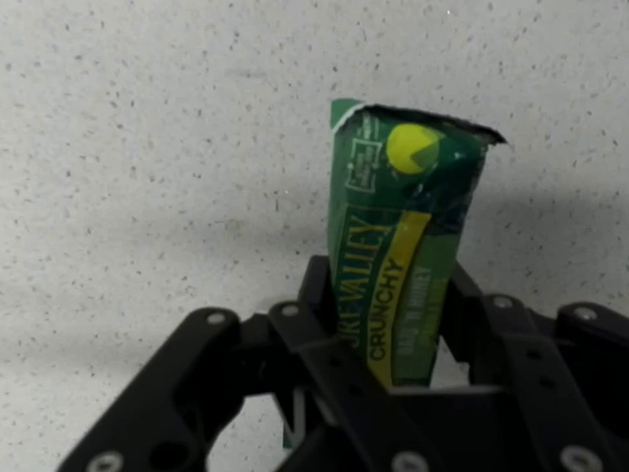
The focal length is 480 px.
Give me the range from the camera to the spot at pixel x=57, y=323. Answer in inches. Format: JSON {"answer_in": 9.7}
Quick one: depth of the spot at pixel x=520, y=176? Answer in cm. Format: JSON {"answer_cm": 23.9}
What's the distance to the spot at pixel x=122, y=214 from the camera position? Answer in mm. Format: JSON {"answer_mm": 229}
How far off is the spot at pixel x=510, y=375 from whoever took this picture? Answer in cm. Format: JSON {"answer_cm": 9.4}
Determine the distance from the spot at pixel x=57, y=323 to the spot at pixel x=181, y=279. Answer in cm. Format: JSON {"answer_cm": 7.1}
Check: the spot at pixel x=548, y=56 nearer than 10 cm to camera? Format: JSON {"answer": false}
